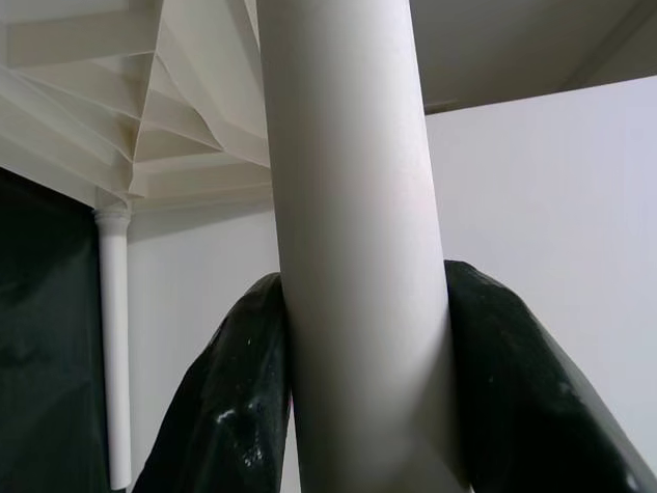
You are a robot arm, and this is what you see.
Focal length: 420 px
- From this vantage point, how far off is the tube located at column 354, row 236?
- Approx. 71 millimeters
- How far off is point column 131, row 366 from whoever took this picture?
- Approx. 613 millimeters
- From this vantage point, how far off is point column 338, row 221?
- Approx. 72 millimeters
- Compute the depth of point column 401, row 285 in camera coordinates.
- Approx. 71 millimeters
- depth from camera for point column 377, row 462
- Approx. 68 millimeters
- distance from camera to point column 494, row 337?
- Approx. 63 millimeters
